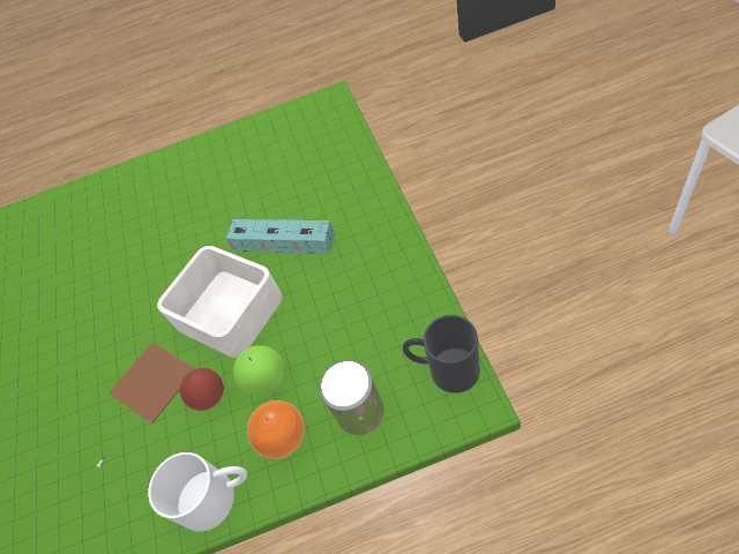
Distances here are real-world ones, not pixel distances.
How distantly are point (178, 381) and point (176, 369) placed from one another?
0.023m

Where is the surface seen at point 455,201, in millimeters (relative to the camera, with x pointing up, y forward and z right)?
(292, 2288, 333)

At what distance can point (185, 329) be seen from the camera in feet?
3.312

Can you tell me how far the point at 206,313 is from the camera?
1.061 meters

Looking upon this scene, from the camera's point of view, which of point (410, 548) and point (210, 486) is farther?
point (410, 548)

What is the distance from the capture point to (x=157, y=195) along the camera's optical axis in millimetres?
1260

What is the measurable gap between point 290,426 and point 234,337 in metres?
0.195

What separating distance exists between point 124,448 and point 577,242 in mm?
1644

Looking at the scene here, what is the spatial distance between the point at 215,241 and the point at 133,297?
7.16 inches

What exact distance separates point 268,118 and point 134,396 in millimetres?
672

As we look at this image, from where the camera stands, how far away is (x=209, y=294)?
1.083 m

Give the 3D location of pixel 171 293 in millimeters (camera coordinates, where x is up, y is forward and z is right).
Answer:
(-29, 1017, -337)

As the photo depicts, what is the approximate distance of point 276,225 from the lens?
1.096m

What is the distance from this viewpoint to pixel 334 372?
829mm

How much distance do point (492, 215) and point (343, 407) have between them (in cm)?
155.8

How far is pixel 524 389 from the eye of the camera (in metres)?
1.823

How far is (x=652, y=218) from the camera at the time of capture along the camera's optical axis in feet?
6.820

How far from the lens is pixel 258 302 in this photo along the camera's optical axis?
0.987m

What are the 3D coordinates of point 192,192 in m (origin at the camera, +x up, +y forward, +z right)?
(0.177, 1.246, -0.370)
